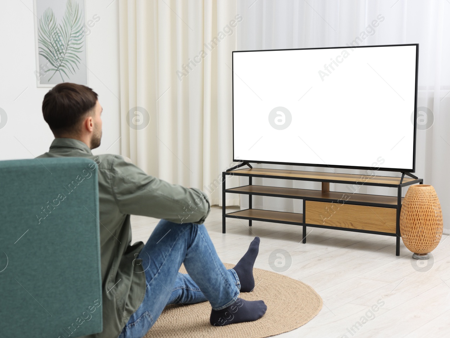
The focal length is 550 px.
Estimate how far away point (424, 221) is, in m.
2.996
